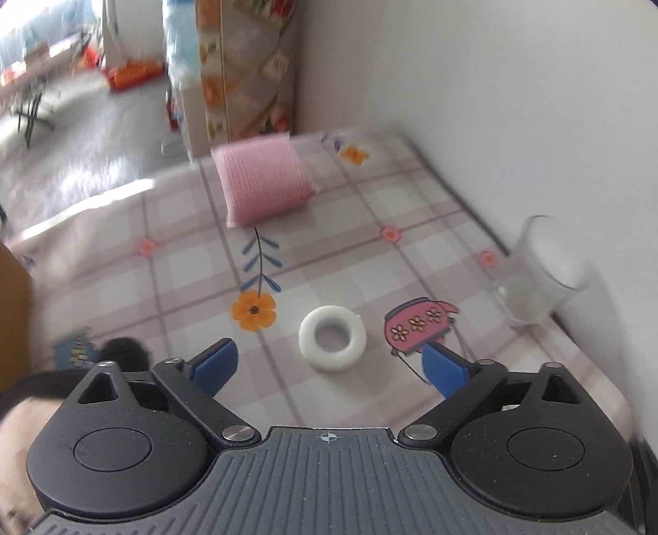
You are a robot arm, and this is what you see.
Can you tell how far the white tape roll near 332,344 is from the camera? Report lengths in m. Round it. approx. 0.22 m
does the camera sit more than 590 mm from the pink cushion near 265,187 no
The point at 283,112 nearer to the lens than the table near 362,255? no
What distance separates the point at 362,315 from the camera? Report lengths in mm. approx. 240 mm
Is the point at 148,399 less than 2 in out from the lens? no
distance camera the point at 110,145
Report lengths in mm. approx. 1032 mm
